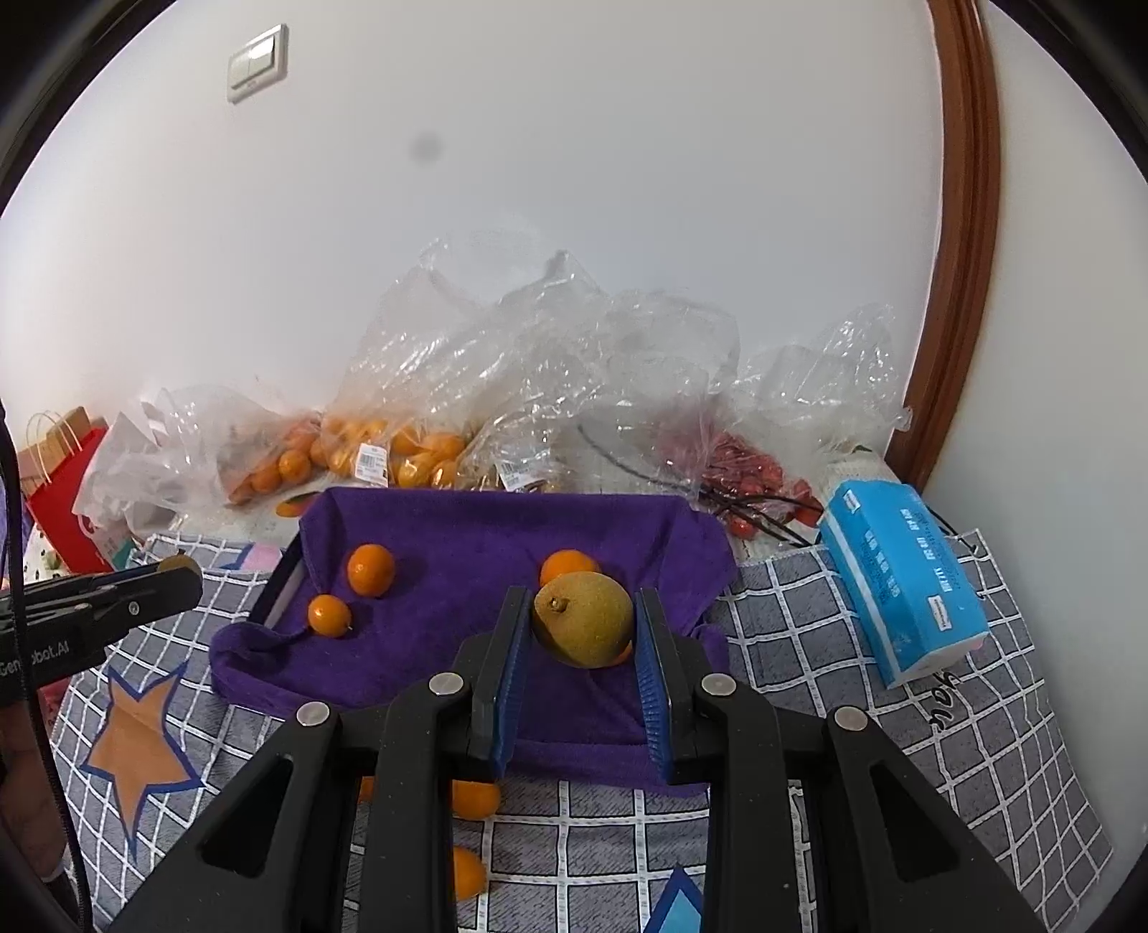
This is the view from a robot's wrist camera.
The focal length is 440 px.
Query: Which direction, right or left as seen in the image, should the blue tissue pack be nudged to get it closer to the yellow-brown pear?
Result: Left.
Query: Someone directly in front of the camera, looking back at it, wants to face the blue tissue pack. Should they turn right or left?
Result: Left.
